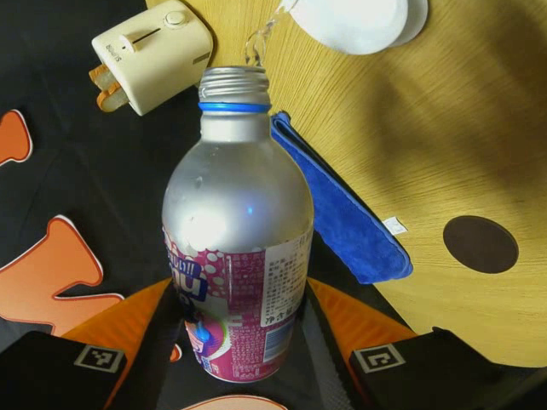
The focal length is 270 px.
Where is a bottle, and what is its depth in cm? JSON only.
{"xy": [237, 220], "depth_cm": 8.6}
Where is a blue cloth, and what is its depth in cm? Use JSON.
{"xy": [345, 217], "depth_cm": 36.6}
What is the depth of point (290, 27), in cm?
23.5
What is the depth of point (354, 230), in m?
0.364
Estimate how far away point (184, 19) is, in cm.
33.0
